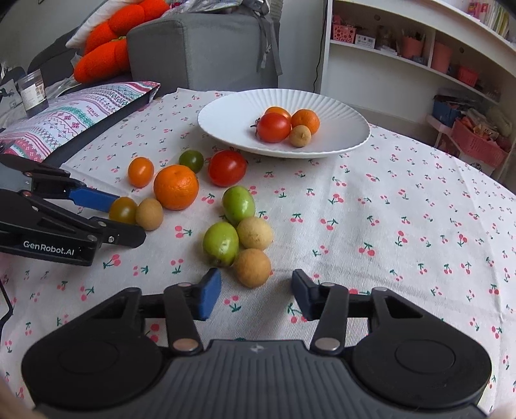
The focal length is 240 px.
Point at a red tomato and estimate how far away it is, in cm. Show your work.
Pixel: (228, 166)
Edges: (209, 163), (244, 173)
Size in the image = sqrt((244 - 209)^2 + (173 - 163)^2) = 36 px
True size ≈ 3.6 cm
Distance from the camera = focal length * true size / size in the image = 240 * 3.6 / 36 = 24.0 cm
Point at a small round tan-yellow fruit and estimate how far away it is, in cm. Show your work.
Pixel: (251, 265)
Edges: (245, 249), (259, 286)
Size in the image = sqrt((259 - 245)^2 + (286 - 249)^2) = 40 px
True size ≈ 2.6 cm
Distance from the camera = focal length * true size / size in the image = 240 * 2.6 / 40 = 15.6 cm
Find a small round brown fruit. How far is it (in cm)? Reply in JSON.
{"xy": [149, 211], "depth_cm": 18.0}
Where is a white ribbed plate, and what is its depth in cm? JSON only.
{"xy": [228, 118], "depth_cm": 29.4}
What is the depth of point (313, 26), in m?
0.864
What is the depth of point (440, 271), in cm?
16.0
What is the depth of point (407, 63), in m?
0.854
